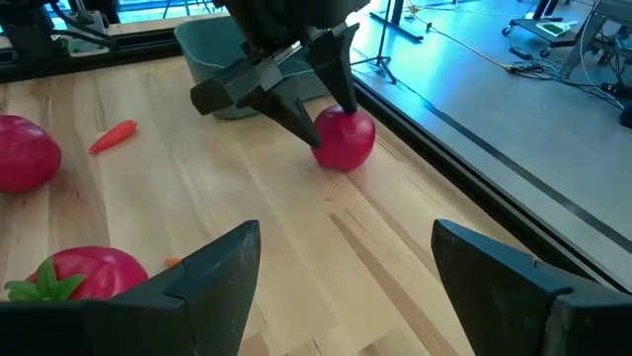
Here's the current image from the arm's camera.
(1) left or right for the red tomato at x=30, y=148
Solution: For the red tomato at x=30, y=148, it's left.
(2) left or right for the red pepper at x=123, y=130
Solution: For the red pepper at x=123, y=130, it's left.
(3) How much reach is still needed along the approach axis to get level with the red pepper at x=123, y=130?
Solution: Something like 25.7cm.
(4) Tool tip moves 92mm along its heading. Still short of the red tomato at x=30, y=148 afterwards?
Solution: Yep
